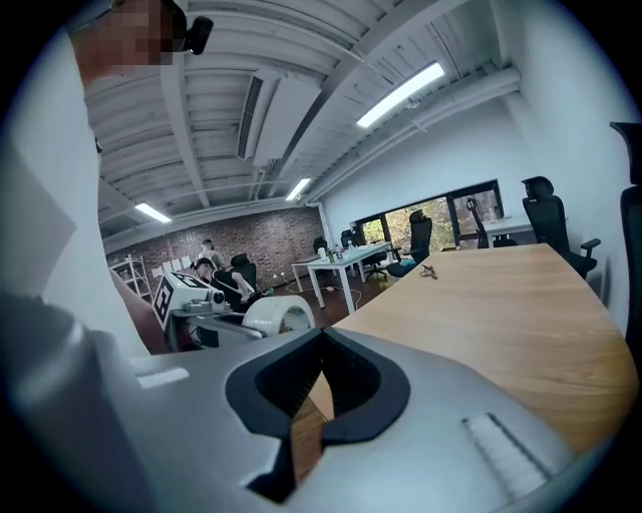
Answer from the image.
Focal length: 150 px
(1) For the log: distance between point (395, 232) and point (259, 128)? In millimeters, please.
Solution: 3455 mm.
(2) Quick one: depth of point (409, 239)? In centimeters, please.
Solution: 326.7 cm.
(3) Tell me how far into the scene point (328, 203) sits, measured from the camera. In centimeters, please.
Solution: 492.9 cm.
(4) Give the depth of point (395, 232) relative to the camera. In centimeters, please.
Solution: 352.4 cm.
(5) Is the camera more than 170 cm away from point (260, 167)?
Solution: Yes.
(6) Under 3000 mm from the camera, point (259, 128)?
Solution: Yes.
